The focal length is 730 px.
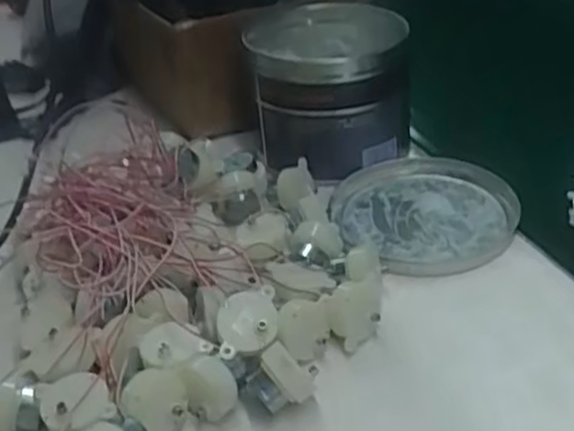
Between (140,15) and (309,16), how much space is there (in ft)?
0.51

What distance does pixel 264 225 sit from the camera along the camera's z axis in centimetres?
47.5

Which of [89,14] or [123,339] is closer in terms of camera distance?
[123,339]

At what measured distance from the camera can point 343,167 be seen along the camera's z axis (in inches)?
21.69

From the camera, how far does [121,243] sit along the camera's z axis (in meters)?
0.41

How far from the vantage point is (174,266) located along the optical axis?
16.83 inches

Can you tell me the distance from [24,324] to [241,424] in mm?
134

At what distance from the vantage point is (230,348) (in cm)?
37.6

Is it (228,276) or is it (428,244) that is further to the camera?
(428,244)

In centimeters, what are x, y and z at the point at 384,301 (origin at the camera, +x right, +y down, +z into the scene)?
(5.9, 5.2, 44.2)

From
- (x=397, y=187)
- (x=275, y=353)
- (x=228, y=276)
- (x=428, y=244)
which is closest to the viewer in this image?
(x=275, y=353)

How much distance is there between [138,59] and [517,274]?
461 millimetres

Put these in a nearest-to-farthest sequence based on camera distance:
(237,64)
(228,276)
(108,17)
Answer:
(228,276)
(237,64)
(108,17)

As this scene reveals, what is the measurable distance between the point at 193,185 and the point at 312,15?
20.4cm

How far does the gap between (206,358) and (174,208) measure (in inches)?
4.66

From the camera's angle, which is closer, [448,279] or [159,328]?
[159,328]

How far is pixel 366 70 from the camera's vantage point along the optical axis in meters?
0.52

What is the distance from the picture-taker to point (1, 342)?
1.514ft

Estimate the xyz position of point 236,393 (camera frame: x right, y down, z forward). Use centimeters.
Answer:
(-2.6, 9.1, 38.0)

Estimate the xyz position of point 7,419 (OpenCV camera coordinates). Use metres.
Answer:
(-0.137, 0.100, 0.373)

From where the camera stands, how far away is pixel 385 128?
553 mm

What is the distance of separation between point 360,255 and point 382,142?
145mm

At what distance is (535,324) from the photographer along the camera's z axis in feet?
1.37
